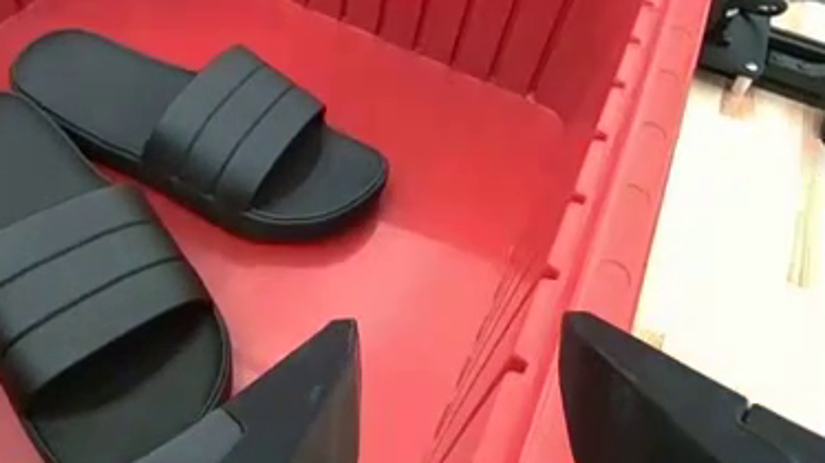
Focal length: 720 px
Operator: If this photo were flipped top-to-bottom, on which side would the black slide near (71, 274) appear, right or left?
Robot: Left
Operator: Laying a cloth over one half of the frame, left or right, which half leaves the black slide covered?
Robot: Left
